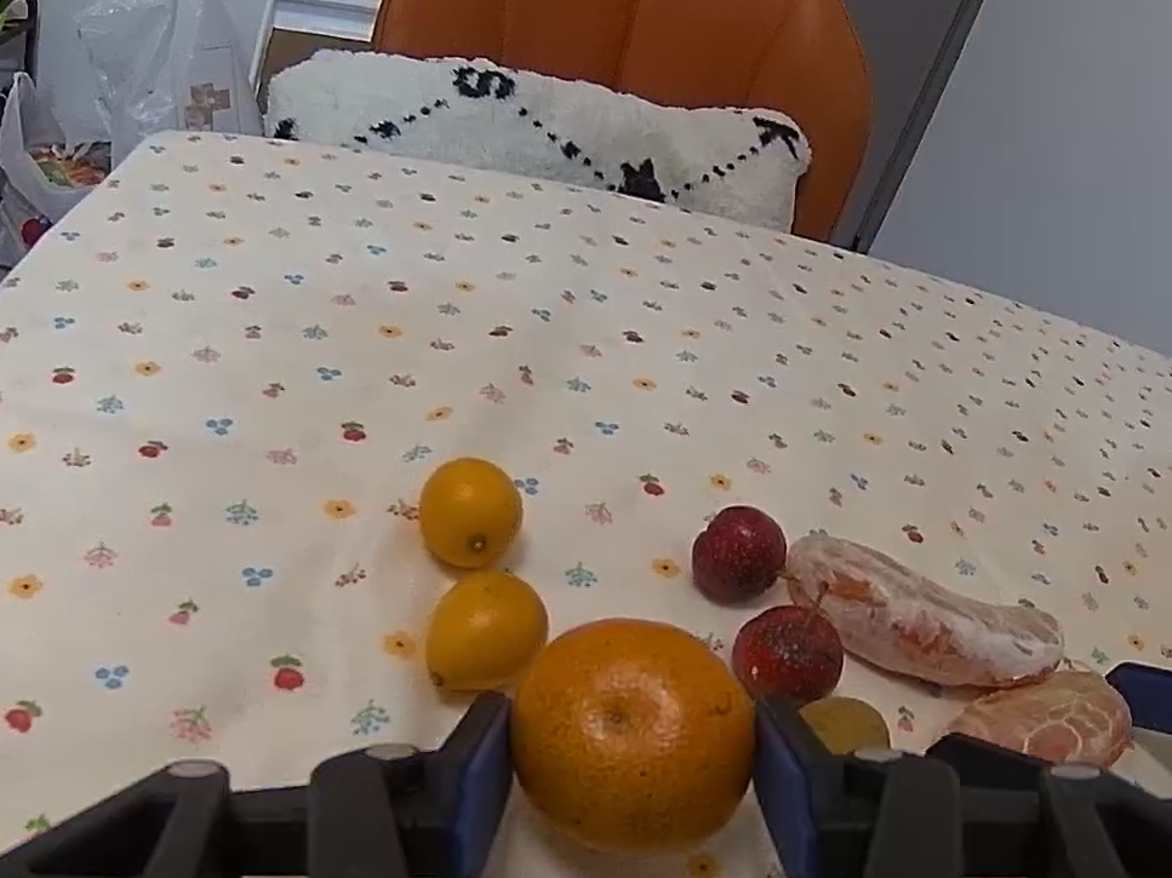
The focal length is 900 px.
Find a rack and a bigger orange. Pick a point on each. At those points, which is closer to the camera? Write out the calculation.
Rack: at (19, 22), depth ~ 123.0 cm
Bigger orange: at (633, 738), depth ~ 13.3 cm
Compare the depths: 13.3 < 123.0
Closer to the camera: bigger orange
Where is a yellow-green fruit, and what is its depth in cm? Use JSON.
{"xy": [847, 721], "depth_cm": 18.4}
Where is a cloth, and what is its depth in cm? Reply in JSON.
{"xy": [733, 164], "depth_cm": 75.6}
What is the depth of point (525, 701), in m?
0.14
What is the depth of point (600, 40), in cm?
77.2
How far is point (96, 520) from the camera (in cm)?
18.5
